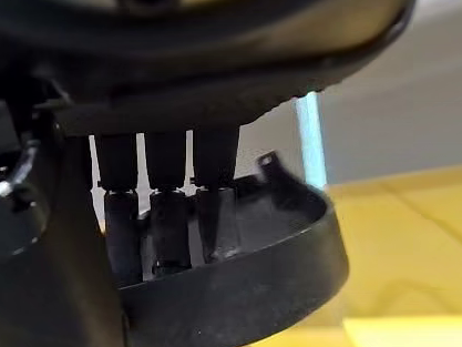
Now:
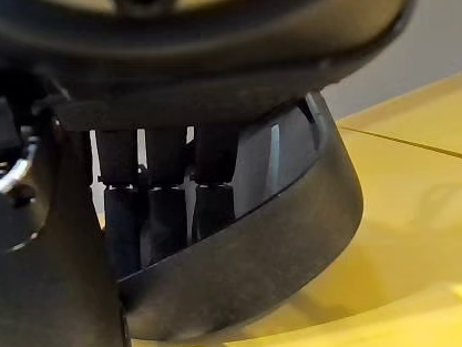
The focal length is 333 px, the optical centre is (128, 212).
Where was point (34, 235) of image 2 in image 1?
on the gripper
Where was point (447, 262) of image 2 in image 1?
[375, 285]
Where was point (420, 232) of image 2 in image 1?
[370, 268]
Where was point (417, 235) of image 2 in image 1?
[368, 269]
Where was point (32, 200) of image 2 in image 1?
on the gripper
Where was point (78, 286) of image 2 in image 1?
on the gripper
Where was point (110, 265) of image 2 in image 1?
on the gripper
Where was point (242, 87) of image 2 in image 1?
on the gripper
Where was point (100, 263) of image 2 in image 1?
on the gripper
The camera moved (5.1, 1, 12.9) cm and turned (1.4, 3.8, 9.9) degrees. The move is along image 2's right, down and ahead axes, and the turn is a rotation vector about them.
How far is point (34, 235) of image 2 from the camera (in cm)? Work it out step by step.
Match in image 1: it moves with the camera, so can't triangulate
Depth ≈ 5.3 cm
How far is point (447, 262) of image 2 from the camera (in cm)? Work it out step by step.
Match in image 1: (375, 285)
Lens distortion: small
Corrected for the turn = (375, 285) rotated by (-1.4, -3.8, -9.9) degrees = (352, 250)
Parallax in x = 352 − 447 = -95 px
Pixels from centre = 352 − 128 = 224 px
Depth = (focal length × move right − pixels from centre × move ahead) ÷ parallax = (333 × 5.1 − 224 × 12.9) ÷ (-95) = (1698.3 − 2889.6) ÷ (-95) = -1191.3 ÷ (-95) = 12.5 cm
